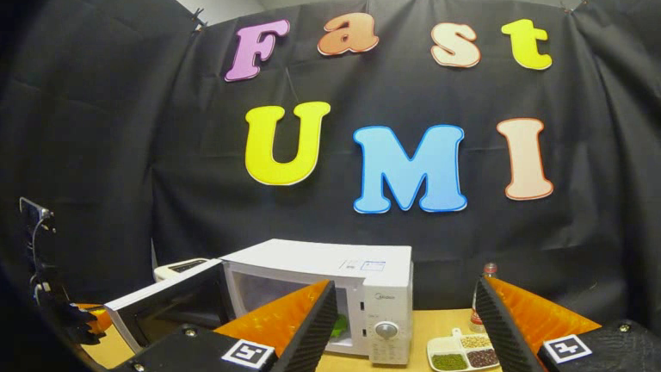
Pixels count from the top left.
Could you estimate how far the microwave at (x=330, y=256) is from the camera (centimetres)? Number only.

65.0

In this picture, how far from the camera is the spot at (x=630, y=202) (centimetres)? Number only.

47.7

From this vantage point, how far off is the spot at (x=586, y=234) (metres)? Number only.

0.586

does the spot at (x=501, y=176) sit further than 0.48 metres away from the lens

Yes.

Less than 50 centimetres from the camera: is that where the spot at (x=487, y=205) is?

No.

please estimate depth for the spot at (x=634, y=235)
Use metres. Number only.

0.446

